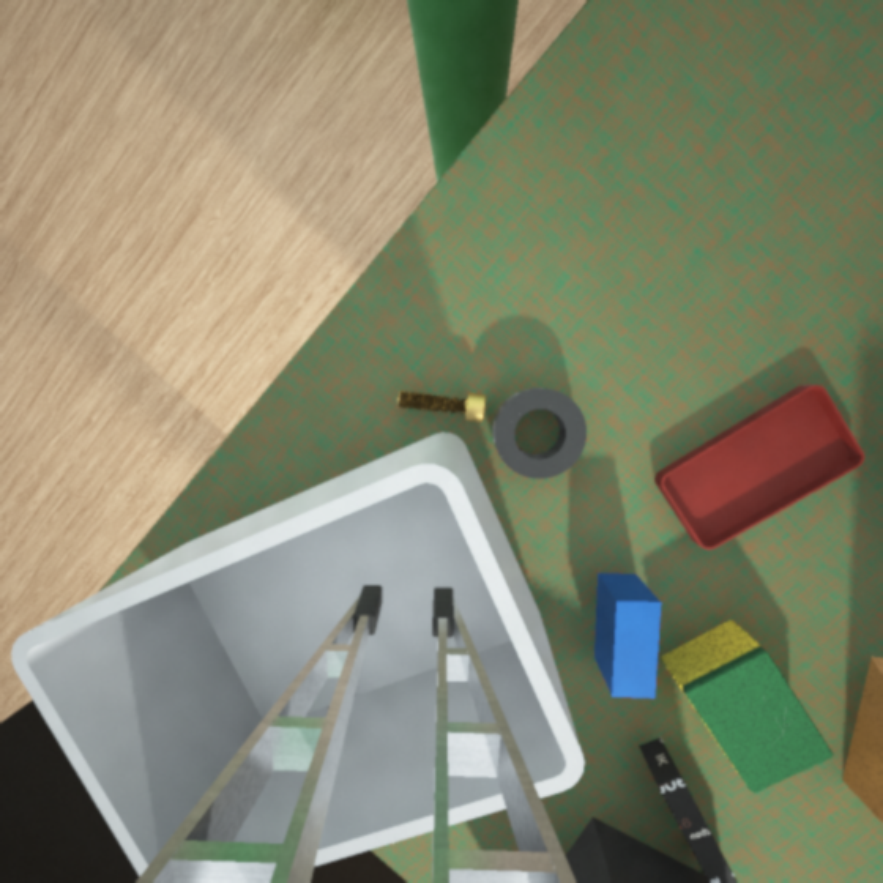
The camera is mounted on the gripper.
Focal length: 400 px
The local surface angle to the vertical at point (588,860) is 0 deg.
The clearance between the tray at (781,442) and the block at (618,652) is 1.7 in.
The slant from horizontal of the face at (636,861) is 90 deg.
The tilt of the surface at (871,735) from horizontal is 90 deg.
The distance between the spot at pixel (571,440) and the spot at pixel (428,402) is 3.7 in.
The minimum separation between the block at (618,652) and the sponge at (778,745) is 0.8 in.
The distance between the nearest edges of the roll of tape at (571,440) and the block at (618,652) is 3.2 in.
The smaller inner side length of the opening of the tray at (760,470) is 2.2 in.
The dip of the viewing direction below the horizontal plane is 81 deg.
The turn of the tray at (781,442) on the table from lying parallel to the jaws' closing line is 37 deg.
